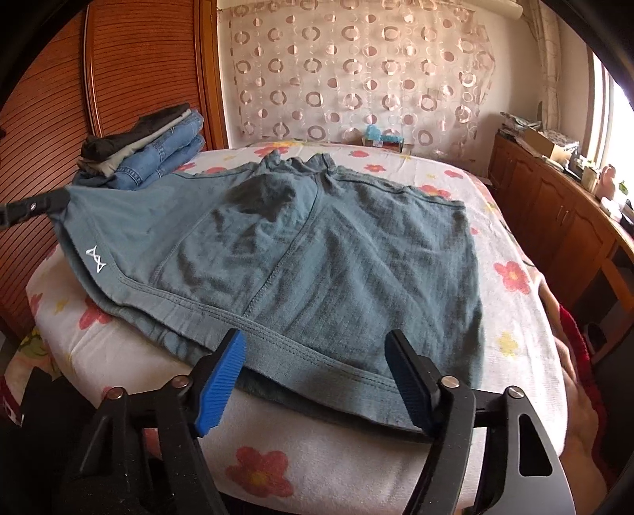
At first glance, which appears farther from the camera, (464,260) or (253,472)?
(464,260)

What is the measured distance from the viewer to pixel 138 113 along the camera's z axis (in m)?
0.680

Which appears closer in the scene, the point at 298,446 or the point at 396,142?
the point at 298,446

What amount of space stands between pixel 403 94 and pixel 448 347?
2.083m

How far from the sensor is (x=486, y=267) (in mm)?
184

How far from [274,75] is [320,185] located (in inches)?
81.46

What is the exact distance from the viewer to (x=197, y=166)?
0.398m

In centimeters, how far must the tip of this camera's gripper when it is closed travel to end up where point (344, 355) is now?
1.9

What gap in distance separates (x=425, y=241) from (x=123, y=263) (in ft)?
0.974

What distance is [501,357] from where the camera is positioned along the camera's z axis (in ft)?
0.396

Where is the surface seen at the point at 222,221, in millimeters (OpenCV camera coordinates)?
(-96, -51, 237)

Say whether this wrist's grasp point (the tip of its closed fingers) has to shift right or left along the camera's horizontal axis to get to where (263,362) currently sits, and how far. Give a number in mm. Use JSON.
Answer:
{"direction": "left", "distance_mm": 29}

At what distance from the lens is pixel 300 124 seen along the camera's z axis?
1.880 meters

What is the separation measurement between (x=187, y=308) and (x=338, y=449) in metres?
0.132

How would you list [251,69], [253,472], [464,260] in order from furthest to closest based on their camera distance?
[251,69], [464,260], [253,472]

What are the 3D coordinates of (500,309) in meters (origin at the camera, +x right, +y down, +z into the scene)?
(0.145, 0.031, 0.149)

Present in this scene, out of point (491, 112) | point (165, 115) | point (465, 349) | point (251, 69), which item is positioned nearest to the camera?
point (465, 349)

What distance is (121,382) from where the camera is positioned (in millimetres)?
113

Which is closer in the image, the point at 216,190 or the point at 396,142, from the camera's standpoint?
the point at 216,190

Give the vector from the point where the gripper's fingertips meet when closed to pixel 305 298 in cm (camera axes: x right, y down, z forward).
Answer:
(-0.8, -1.8, 3.3)

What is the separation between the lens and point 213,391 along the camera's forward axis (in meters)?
0.071

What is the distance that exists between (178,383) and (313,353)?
0.259 ft

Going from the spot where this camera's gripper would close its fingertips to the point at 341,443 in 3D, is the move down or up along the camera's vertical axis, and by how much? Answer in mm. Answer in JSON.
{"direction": "down", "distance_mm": 49}

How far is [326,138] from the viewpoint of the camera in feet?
6.303

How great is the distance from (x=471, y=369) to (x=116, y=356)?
23.4 cm

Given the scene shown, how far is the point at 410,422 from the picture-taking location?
0.303ft

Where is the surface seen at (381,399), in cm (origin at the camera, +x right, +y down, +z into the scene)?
(3.3, 6.4, 10.7)
